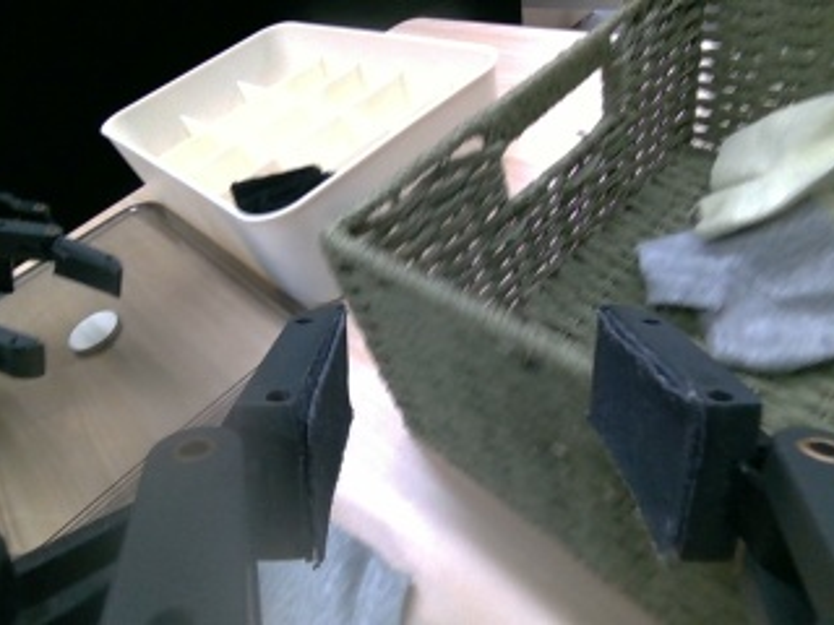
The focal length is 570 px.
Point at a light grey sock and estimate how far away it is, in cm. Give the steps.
Position in the image: (777, 279)
Edge pixels: (747, 229), (783, 371)
Size in the image = √((783 - 747)² + (371 - 229)²) = 146 px
Physical size ≈ 6.2 cm
Depth = focal length · physical size / size in the image = 570 · 6.2 / 146 = 24.2 cm
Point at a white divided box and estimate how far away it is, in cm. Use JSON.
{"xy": [400, 82], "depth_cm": 44.3}
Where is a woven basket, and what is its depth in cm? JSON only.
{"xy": [480, 269], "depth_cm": 25.7}
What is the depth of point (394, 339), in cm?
20.5
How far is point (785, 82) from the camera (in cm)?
29.6
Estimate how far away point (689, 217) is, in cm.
31.2
